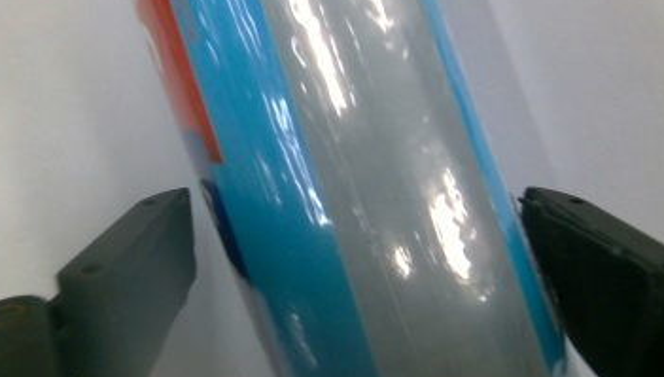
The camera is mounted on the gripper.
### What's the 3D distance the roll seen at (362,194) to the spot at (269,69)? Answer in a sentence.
I'd say 1.0 inches.

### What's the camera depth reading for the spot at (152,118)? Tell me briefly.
Roughly 4.6 inches from the viewpoint.

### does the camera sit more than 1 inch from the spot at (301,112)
Yep.

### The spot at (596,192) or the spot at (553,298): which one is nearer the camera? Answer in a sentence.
The spot at (553,298) is closer to the camera.

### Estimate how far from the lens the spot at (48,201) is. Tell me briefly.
About 4.7 inches.

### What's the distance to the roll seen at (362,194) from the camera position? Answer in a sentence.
The depth is 2.6 inches.

